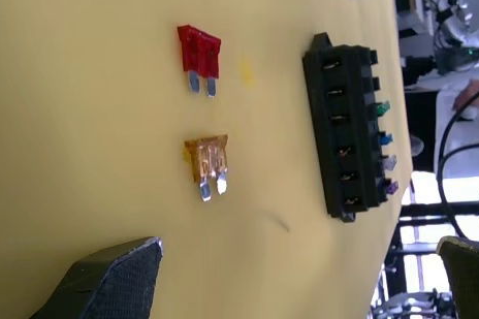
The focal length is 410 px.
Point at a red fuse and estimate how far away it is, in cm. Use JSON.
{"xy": [201, 49], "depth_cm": 12.4}
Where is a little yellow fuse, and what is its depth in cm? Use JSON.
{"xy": [208, 155], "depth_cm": 12.6}
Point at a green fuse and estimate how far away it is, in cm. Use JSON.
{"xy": [382, 106], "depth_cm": 23.3}
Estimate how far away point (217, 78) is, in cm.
13.4
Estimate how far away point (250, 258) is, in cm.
14.5
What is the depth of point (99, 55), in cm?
9.3
